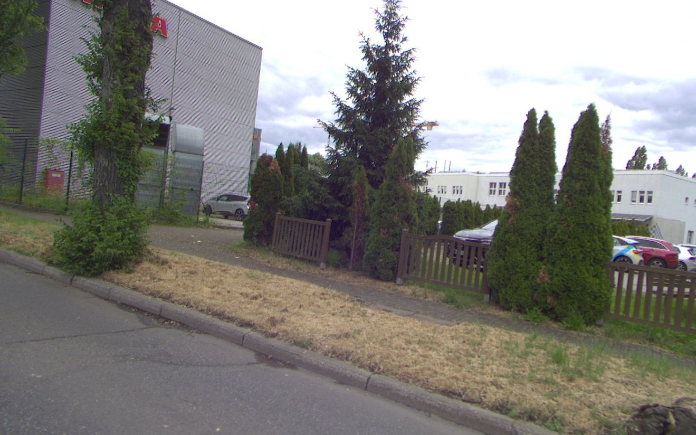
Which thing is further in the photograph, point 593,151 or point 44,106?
point 44,106

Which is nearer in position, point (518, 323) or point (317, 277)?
point (518, 323)

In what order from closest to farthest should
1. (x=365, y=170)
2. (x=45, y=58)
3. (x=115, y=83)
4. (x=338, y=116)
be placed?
(x=115, y=83), (x=365, y=170), (x=338, y=116), (x=45, y=58)

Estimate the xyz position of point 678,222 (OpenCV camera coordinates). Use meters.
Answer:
(42.21, 0.55, 57.25)

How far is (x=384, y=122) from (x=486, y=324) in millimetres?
7346

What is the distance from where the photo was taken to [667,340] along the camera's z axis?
674 centimetres

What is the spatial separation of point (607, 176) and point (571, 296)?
208cm

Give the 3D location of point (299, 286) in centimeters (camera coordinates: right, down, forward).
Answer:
(-80, 110, 779)

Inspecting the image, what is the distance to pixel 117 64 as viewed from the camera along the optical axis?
788cm

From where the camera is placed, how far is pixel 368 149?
1245cm

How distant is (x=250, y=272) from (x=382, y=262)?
8.90 ft

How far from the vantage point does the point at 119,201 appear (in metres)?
7.95

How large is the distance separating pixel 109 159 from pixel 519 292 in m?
7.18

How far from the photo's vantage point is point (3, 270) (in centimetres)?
801

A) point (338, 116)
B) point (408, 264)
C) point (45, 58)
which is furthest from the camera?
point (45, 58)

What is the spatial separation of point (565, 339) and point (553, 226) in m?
1.94

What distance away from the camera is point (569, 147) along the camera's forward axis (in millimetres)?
8088

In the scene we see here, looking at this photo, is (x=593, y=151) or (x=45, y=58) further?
(x=45, y=58)

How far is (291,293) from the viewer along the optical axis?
713 centimetres

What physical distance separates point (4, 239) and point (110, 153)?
152 inches

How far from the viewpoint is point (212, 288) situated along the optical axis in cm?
699

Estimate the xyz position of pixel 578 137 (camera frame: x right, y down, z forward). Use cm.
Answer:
(390, -130, 772)

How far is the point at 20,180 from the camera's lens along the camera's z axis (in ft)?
63.9
